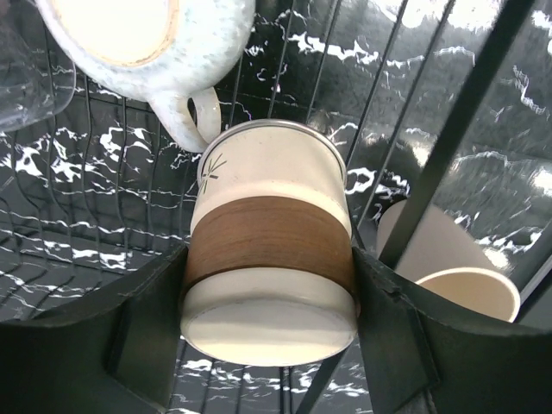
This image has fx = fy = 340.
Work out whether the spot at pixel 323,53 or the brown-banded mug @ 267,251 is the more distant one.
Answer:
the spot at pixel 323,53
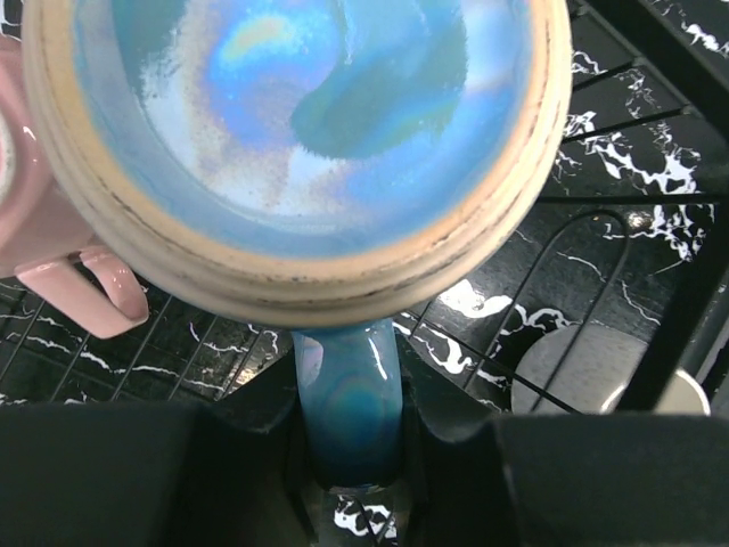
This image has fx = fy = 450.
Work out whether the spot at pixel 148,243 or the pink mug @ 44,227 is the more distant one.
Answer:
the pink mug @ 44,227
